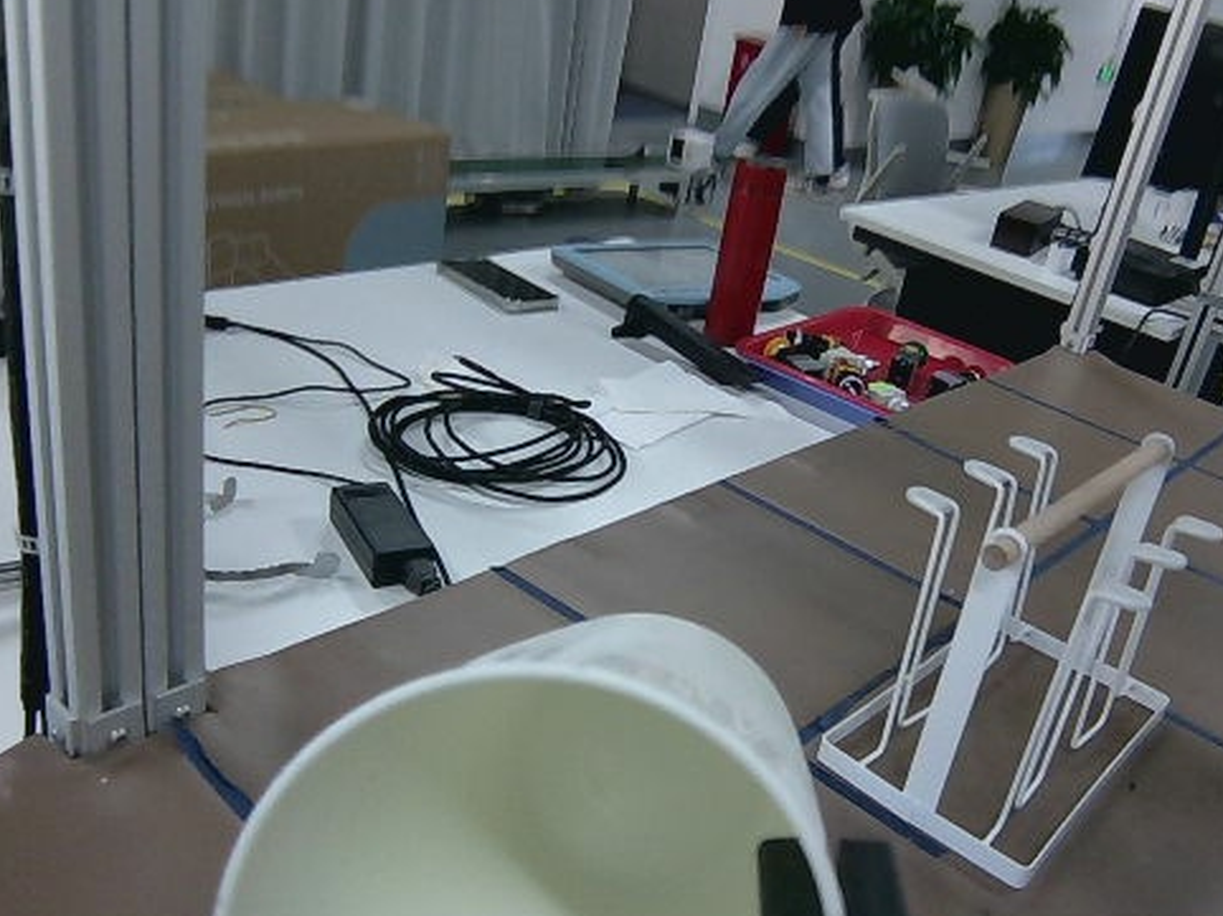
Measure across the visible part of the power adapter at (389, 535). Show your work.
Actual size ≈ 5.2 cm
Edges: (356, 558), (415, 519)
Size in the image = sqrt((415 - 356)^2 + (558 - 519)^2) = 71 px
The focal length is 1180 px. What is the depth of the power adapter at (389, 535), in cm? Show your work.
Depth = focal length * actual size / size in the image = 1180 * 5.2 / 71 = 86.4 cm
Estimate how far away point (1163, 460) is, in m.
0.72
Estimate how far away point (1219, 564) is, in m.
1.00
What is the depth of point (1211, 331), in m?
1.91
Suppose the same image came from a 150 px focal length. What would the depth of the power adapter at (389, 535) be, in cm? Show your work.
Depth = focal length * actual size / size in the image = 150 * 5.2 / 71 = 11.0 cm
